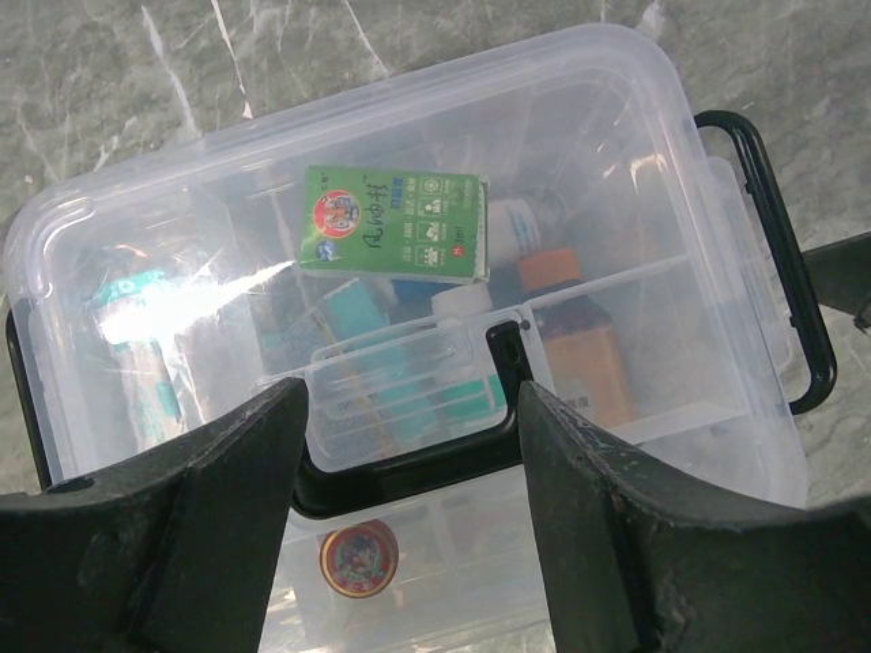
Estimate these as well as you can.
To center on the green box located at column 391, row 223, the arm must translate left.
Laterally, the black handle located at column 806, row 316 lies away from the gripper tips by 12 cm right.
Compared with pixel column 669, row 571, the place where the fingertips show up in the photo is higher.
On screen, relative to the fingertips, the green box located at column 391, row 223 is higher.
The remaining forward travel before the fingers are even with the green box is 5 cm.
